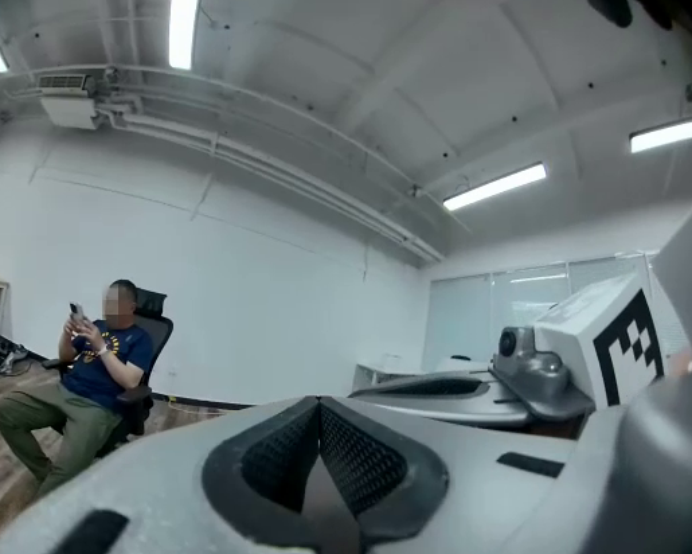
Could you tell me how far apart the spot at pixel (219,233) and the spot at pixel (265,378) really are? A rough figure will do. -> I get 177 cm.
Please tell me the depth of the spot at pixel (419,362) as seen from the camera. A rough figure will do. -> It's 326 cm away.
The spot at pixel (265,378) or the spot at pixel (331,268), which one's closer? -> The spot at pixel (265,378) is closer to the camera.
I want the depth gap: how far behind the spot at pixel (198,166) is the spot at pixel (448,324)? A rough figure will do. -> It's 115 cm deeper.
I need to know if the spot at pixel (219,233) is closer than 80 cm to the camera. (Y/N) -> N
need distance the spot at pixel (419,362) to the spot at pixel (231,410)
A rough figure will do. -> That's roughly 298 cm.
